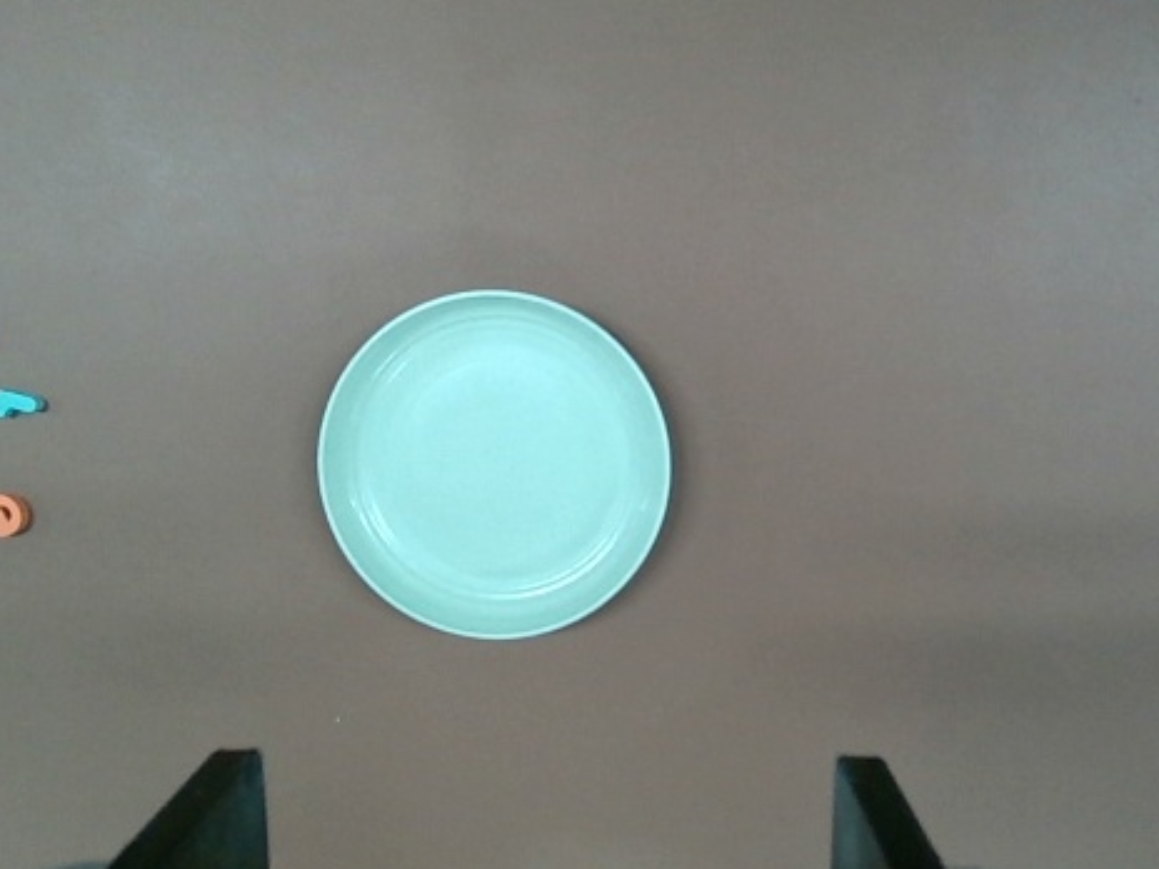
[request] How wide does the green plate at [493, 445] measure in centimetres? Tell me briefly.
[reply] Best guess: 19.8 centimeters.
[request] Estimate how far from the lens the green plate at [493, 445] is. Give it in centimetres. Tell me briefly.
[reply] Estimated at 56.5 centimeters.
